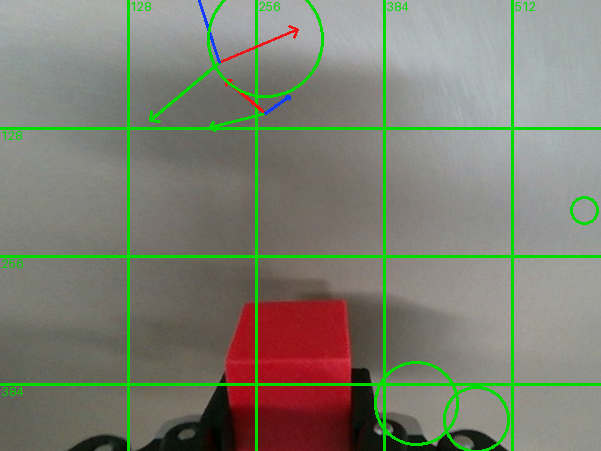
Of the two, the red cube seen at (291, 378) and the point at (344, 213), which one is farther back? It's the point at (344, 213).
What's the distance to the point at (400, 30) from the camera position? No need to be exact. About 139 mm from the camera.
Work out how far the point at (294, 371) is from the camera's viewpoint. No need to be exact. It's about 123 mm away.
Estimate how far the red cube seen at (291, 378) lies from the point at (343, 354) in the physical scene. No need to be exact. Around 16 mm.
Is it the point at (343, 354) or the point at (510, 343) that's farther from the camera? The point at (510, 343) is further.
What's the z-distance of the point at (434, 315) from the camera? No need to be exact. It's about 164 mm away.
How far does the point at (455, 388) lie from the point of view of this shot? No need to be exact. It's 172 mm away.
